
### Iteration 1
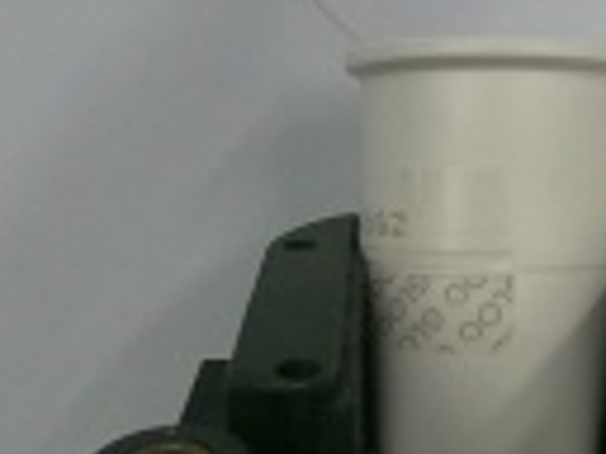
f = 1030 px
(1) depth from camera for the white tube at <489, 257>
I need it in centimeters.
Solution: 8.4
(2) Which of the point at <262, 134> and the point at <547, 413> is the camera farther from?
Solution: point at <262, 134>

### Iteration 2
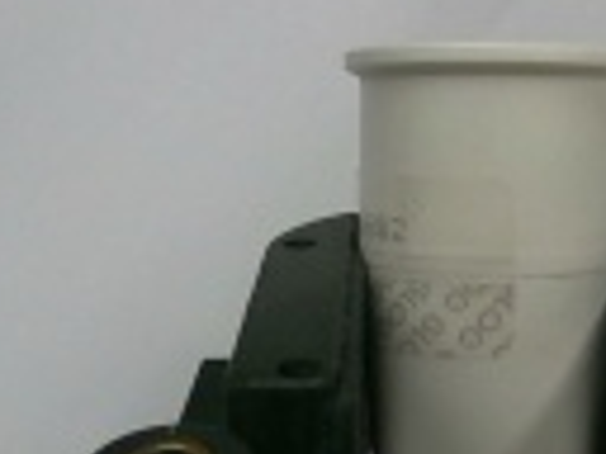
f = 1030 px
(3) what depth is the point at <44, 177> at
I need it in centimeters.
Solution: 24.2

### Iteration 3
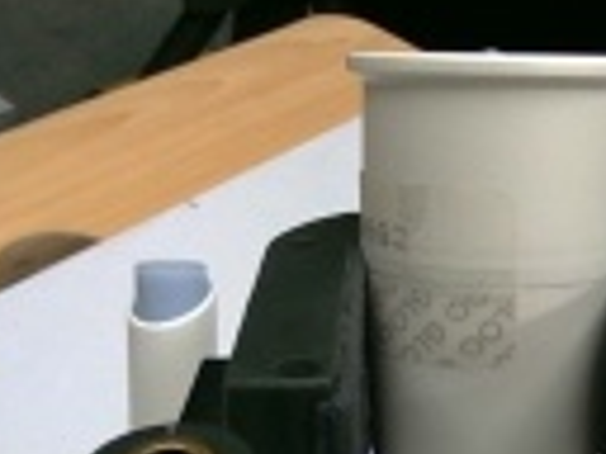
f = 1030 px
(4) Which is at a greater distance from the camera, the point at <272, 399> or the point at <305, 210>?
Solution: point at <305, 210>
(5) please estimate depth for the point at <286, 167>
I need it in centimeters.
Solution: 41.4
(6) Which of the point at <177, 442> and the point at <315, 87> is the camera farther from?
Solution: point at <315, 87>
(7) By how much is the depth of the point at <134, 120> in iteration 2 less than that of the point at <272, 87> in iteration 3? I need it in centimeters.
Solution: 25.7
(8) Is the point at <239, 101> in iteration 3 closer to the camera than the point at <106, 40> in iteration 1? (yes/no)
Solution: no
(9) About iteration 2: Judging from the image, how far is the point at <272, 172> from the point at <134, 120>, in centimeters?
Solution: 3.6
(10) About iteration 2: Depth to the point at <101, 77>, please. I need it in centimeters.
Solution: 25.1
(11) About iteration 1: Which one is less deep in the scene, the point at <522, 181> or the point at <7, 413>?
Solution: point at <522, 181>
